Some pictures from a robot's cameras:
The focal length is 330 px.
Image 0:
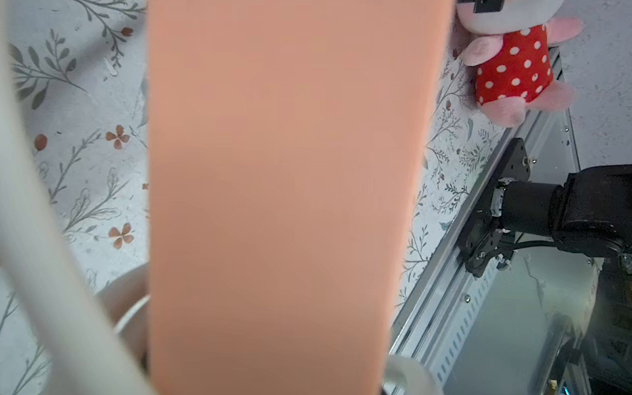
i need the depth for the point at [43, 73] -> 13.8 cm
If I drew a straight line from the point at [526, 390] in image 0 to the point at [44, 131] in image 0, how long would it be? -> 78.0 cm
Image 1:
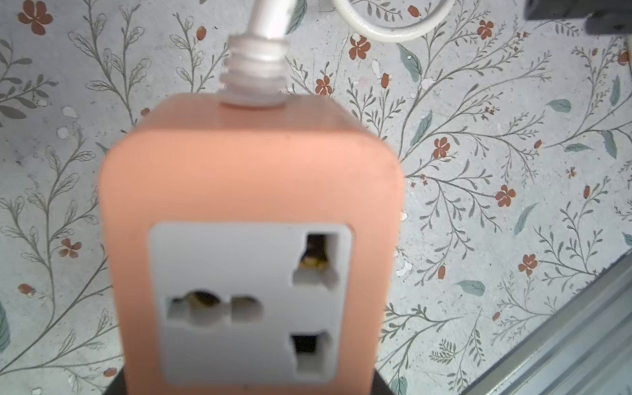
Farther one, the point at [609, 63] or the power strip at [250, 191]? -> The point at [609, 63]
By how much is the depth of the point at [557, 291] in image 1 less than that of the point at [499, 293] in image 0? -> 21.8 cm
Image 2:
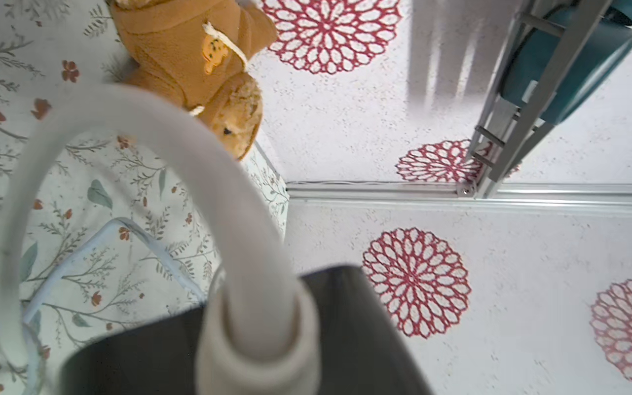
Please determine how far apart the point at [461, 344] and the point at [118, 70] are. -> 72.1 cm
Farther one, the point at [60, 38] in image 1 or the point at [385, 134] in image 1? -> The point at [385, 134] in image 1
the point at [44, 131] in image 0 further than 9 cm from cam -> Yes
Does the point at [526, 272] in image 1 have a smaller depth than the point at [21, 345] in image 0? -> No
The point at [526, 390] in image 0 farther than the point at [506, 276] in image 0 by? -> 10.5 cm
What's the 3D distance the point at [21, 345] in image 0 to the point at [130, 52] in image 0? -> 15.3 cm
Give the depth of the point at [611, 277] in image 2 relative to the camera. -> 70.4 cm
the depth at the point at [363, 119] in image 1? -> 22.6 cm
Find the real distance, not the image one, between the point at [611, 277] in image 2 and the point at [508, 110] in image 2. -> 50.7 cm
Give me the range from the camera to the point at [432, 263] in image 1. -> 27.0 cm
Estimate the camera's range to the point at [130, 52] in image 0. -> 16.3 cm
